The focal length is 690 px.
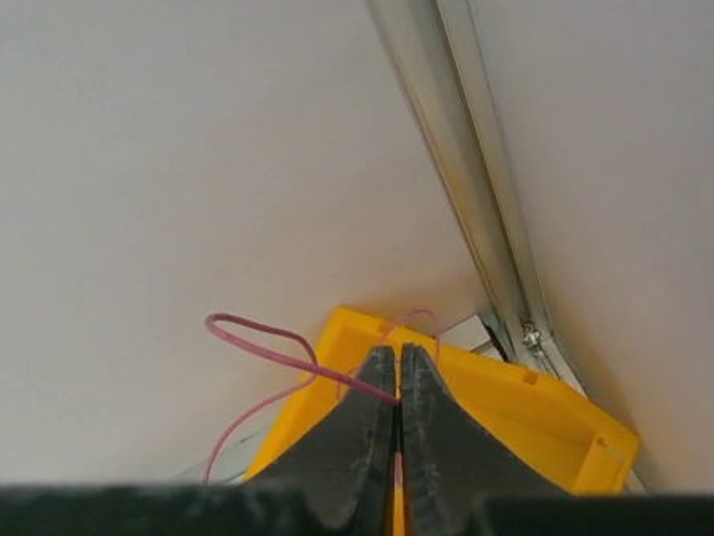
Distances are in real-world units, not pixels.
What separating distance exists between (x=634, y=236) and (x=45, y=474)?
1.264 feet

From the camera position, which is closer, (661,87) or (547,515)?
(547,515)

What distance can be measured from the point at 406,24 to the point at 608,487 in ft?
0.829

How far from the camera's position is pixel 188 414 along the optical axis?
447mm

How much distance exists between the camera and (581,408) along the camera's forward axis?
0.349 metres

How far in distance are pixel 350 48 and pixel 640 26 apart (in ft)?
0.488

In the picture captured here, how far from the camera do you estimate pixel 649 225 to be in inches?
8.11

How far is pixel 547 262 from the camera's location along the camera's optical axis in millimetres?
365

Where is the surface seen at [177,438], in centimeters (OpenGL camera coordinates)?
(-11.9, -11.3, -46.5)

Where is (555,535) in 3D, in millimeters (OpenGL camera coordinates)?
(9, -12, -30)

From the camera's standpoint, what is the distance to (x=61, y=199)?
0.938ft

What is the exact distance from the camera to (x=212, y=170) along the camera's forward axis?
303 millimetres

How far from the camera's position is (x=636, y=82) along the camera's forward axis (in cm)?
16.8

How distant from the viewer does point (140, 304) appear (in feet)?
1.156

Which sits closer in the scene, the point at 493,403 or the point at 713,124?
the point at 713,124

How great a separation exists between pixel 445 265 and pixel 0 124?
25.3 cm

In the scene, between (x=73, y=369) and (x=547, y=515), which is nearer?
(x=547, y=515)

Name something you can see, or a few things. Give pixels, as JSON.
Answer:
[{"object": "single pink wire", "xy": [262, 339]}]
